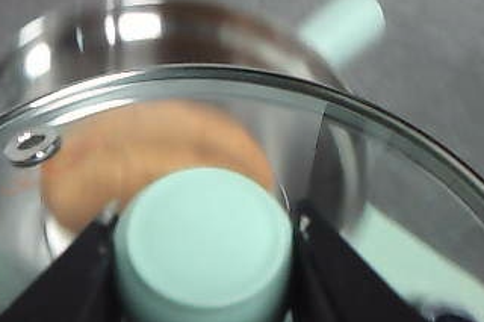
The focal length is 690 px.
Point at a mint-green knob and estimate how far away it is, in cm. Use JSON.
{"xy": [201, 241], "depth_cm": 10.8}
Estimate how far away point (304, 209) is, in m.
0.116
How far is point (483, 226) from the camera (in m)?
0.167
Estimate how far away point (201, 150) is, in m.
0.183
